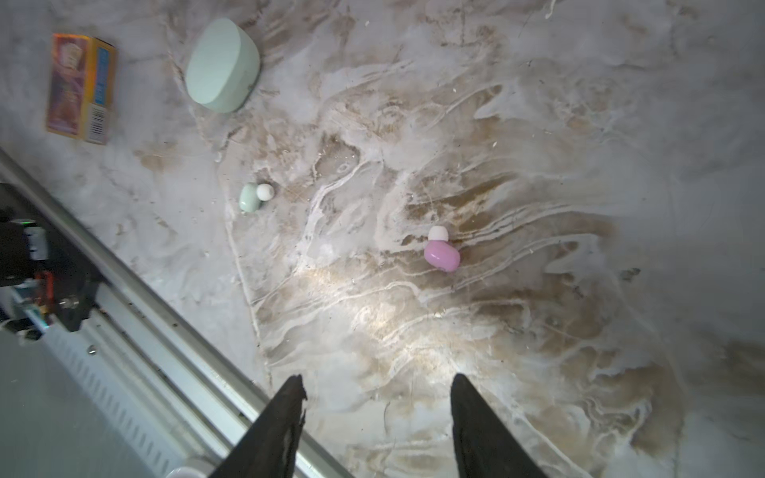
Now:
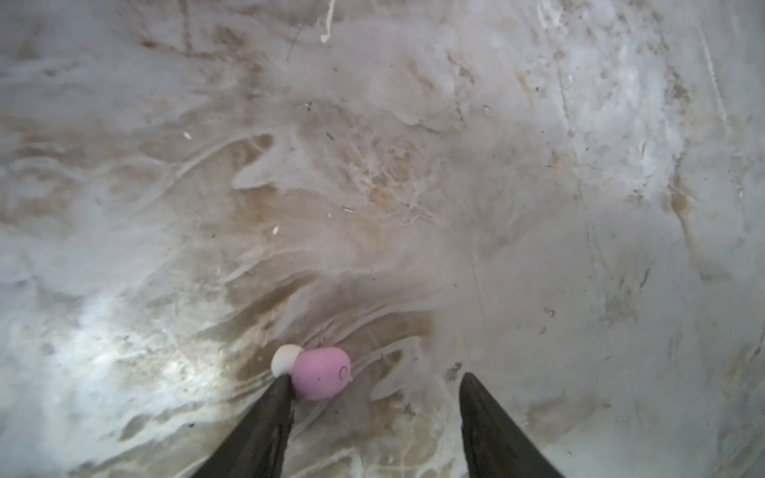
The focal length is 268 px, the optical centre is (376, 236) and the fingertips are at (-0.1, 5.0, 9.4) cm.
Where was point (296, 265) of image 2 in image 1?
[504, 167]
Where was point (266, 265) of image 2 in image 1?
[485, 165]
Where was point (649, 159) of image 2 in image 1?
out of view
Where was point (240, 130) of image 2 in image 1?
[483, 84]
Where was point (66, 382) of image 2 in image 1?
[386, 210]
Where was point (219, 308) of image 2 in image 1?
[455, 187]
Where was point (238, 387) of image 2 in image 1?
[458, 235]
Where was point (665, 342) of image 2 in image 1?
out of view
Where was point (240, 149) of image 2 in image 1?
[481, 95]
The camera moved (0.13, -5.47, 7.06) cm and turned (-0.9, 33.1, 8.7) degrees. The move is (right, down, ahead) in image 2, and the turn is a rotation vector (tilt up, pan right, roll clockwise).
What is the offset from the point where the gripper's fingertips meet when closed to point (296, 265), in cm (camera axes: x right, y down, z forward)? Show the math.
Same point in image 1: (504, 167)
Lens distortion: small, but non-square pixels can throw off triangulation
Estimated depth ≈ 10.1 cm
Right of the camera = (x - centre x) × depth / focal length = (296 - 376) × 10.1 / 268 = -3.0 cm
Down from the camera = (y - centre y) × depth / focal length = (265 - 236) × 10.1 / 268 = 1.1 cm
From the fingertips = (right, down, depth) - fingertips = (-3.0, 1.1, 10.1) - (-0.1, 5.0, 9.4) = (-2.9, -3.9, 0.7) cm
Between the fingers? no
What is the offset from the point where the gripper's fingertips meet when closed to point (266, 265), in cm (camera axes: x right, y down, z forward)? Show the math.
Same point in image 1: (485, 165)
Lens distortion: small, but non-square pixels can throw off triangulation
Estimated depth ≈ 9.8 cm
Right of the camera = (x - centre x) × depth / focal length = (266 - 376) × 9.8 / 268 = -4.0 cm
Down from the camera = (y - centre y) × depth / focal length = (265 - 236) × 9.8 / 268 = 1.1 cm
From the fingertips = (right, down, depth) - fingertips = (-4.0, 1.1, 9.8) - (-0.1, 5.0, 9.4) = (-3.9, -3.9, 0.4) cm
Between the fingers? no
